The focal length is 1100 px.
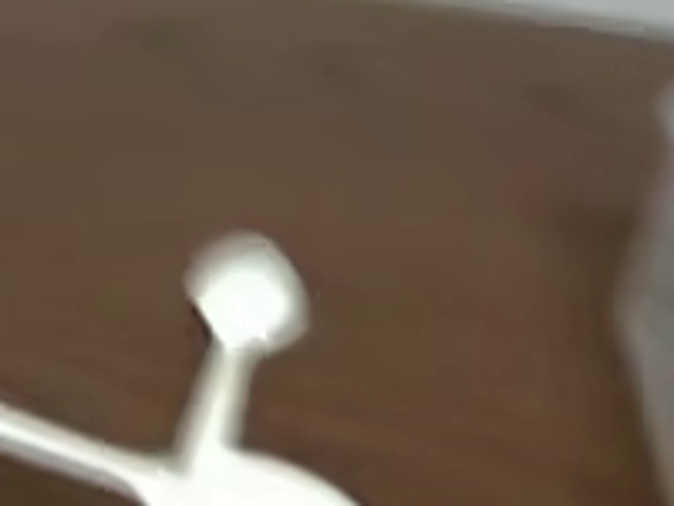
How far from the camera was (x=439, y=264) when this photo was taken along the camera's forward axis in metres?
0.417

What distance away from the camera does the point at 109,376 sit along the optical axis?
1.106 feet

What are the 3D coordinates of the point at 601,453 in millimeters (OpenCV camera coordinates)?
(80, 61, 356)

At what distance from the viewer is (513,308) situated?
40.6 centimetres

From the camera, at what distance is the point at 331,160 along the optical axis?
1.509 ft

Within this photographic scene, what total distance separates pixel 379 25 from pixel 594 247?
7.38 inches

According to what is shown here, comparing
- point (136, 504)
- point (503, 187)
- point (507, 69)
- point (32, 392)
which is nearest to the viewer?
point (136, 504)

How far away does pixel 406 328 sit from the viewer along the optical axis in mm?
385

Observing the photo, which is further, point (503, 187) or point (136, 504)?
point (503, 187)

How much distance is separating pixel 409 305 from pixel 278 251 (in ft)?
0.166

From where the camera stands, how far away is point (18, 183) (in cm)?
40.3

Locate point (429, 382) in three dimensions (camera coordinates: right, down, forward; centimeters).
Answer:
(2.9, 4.1, 36.5)

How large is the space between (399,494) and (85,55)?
262mm

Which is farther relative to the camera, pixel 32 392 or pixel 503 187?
pixel 503 187

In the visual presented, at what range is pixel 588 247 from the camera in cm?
44.5

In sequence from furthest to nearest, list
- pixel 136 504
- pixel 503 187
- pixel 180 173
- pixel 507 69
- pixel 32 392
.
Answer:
pixel 507 69
pixel 503 187
pixel 180 173
pixel 32 392
pixel 136 504

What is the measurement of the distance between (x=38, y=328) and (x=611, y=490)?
182mm

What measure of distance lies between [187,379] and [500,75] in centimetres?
27.4

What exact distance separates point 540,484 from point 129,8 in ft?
1.030

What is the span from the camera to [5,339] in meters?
0.339

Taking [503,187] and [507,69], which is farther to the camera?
[507,69]

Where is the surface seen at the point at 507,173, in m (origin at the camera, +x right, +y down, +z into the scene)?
(0.071, -0.035, 0.477)

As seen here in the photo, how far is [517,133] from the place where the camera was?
20.03 inches
